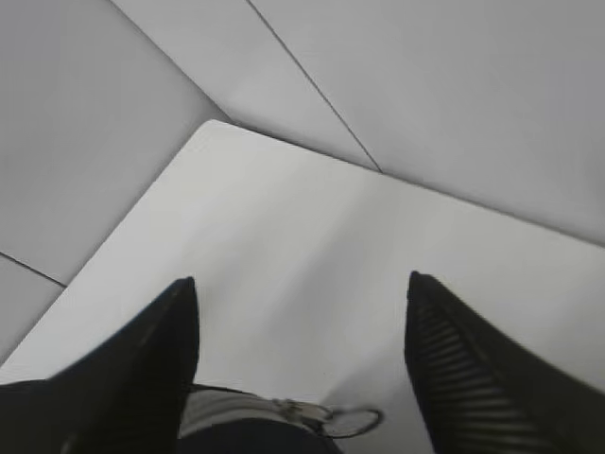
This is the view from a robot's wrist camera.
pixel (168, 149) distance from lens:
71.3 centimeters.
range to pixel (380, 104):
32.1 centimeters.
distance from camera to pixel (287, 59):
36.9 centimeters.
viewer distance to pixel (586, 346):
24.2 centimeters.
